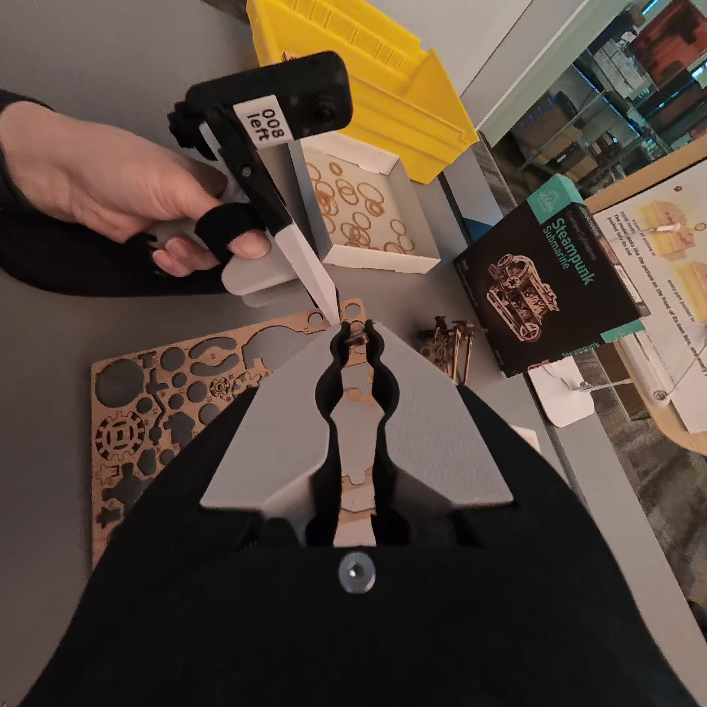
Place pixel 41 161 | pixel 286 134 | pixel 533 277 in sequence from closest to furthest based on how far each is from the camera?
pixel 41 161 < pixel 286 134 < pixel 533 277

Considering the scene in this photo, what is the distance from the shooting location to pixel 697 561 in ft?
6.449

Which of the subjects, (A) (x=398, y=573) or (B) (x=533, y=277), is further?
(B) (x=533, y=277)

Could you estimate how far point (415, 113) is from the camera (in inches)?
15.92

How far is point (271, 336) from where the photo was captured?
0.292 metres

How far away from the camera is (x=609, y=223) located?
393mm

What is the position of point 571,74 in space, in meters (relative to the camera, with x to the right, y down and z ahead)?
(2.008, -2.558, 2.827)

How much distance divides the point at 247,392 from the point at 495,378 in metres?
0.415

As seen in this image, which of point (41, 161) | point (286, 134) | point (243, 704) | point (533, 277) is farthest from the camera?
point (533, 277)

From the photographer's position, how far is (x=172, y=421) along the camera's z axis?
21.2cm

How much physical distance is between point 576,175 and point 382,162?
13.872ft

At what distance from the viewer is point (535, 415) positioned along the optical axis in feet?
1.483

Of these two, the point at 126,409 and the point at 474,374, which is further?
the point at 474,374

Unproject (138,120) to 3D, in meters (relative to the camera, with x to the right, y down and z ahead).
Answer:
(-0.207, -0.225, 0.310)

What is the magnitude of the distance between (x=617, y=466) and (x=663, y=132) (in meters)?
4.678

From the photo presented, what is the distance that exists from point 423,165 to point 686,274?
0.371 m

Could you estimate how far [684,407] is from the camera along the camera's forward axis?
340 mm

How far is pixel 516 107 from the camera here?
9.188 ft

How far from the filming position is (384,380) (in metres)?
0.101

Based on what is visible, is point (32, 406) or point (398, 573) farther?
point (32, 406)

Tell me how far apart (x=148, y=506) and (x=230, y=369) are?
0.477ft

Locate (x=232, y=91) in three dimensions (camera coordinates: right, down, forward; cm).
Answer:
(-8.0, -17.4, 21.2)

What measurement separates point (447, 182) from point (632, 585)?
0.691 meters
